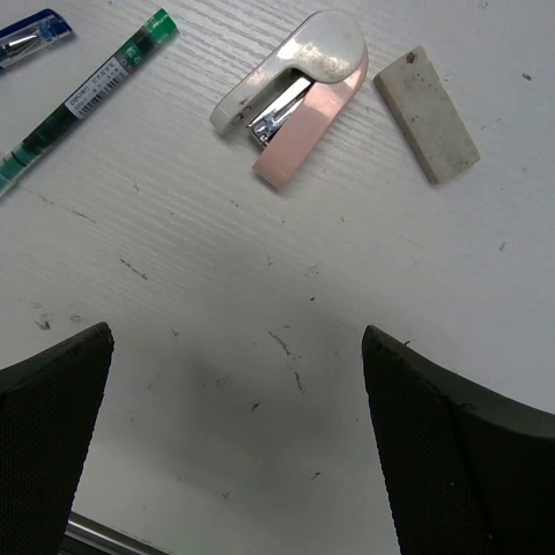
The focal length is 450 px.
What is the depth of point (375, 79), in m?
0.192
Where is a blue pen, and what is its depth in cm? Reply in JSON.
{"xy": [21, 39], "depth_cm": 19.2}
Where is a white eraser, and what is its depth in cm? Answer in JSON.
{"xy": [409, 86], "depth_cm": 18.6}
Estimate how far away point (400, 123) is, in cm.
19.5
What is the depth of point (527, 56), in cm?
19.1
